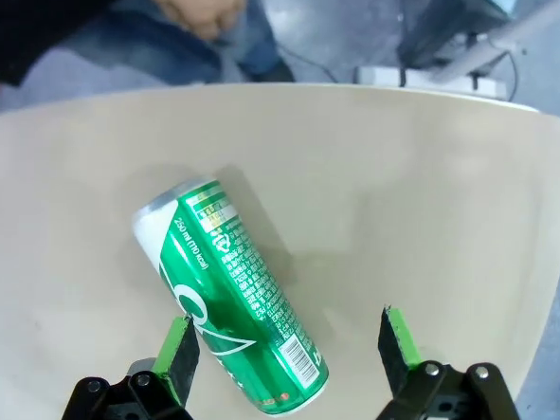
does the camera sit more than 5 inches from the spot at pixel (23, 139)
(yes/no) Yes.
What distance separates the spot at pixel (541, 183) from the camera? 7.0 inches.
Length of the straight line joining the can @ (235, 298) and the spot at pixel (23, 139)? 8.3 inches.
